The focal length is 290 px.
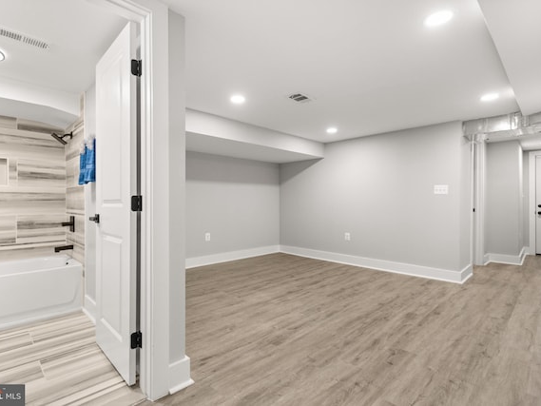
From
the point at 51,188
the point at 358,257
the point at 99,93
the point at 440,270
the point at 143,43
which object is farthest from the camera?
the point at 358,257

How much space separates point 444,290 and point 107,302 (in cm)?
379

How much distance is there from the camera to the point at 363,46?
2192mm

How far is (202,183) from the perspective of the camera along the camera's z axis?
5.14 metres

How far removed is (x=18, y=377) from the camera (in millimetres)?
1833

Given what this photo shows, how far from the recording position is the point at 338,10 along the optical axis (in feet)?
5.88

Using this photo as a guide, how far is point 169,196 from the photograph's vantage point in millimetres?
1678

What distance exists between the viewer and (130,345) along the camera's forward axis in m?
1.71

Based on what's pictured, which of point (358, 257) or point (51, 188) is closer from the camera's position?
point (51, 188)

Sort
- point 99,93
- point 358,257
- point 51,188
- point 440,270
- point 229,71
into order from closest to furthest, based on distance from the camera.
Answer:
point 99,93 < point 229,71 < point 51,188 < point 440,270 < point 358,257

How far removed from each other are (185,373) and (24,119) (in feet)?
10.9

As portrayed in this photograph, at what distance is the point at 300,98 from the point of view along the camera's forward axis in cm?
328

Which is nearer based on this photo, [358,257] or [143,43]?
[143,43]

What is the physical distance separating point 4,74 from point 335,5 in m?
2.80

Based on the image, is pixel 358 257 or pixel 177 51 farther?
pixel 358 257

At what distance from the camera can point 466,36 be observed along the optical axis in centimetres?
206

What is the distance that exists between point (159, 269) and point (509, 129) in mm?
4480

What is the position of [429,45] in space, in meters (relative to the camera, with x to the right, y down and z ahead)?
(1.16, -1.15, 2.17)

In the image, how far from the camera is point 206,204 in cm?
521

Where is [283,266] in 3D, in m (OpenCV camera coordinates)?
(0.23, 1.10, 5.08)

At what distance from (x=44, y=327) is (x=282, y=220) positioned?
458 centimetres

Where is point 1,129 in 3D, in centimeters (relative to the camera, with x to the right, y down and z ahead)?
(-291, -79, 310)

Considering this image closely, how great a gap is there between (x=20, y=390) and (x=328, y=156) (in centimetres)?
514
